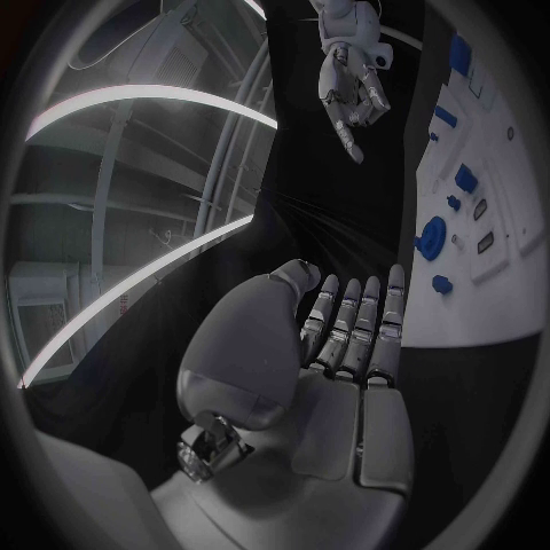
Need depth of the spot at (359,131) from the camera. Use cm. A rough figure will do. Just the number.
106

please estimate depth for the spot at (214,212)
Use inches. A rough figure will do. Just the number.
96

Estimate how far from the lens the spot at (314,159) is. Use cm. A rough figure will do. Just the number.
132

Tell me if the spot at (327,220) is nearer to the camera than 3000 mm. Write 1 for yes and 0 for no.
1

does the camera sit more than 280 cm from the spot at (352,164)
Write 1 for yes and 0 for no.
0

